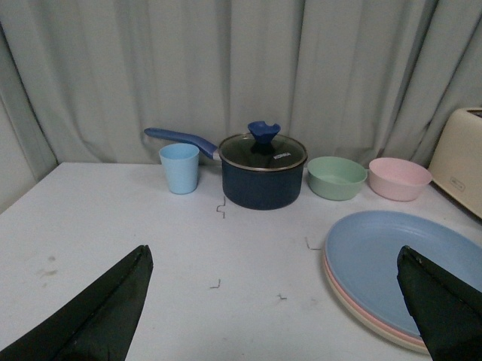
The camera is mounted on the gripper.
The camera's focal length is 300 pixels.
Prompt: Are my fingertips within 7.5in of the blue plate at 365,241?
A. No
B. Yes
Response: A

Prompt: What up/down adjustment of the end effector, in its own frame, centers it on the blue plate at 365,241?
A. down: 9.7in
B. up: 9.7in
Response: A

